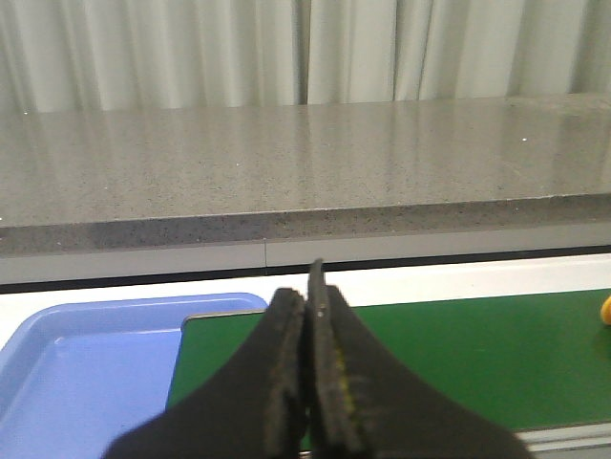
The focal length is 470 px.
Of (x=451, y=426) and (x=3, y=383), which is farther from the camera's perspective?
(x=3, y=383)

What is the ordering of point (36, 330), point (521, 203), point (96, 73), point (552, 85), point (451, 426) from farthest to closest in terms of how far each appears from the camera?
point (552, 85), point (96, 73), point (521, 203), point (36, 330), point (451, 426)

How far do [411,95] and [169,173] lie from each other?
0.740 meters

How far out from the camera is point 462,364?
38.4 centimetres

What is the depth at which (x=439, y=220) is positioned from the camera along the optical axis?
626 mm

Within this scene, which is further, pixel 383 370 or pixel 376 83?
pixel 376 83

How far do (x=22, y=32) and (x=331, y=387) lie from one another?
4.139ft

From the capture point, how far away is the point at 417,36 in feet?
3.823

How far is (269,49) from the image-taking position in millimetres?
1164

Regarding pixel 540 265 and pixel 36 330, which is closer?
pixel 36 330

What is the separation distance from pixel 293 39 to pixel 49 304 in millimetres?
832

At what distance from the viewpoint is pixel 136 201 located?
640 mm

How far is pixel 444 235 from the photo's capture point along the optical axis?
64.4 centimetres

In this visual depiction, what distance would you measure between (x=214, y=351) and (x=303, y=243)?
24.8 cm

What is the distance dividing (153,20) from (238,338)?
0.929 metres

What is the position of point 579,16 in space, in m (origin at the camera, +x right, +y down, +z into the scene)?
(0.681, -0.476, 1.172)

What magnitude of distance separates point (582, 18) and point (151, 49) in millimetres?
1067

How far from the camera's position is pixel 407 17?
1.156 meters

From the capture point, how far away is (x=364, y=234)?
62.9 centimetres

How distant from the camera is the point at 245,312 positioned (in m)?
0.449

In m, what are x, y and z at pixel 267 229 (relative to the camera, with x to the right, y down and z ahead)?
(-0.051, 0.027, 0.612)

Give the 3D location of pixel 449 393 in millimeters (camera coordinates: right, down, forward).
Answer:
(108, 140, 357)

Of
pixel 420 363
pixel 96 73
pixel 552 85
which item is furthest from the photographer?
pixel 552 85
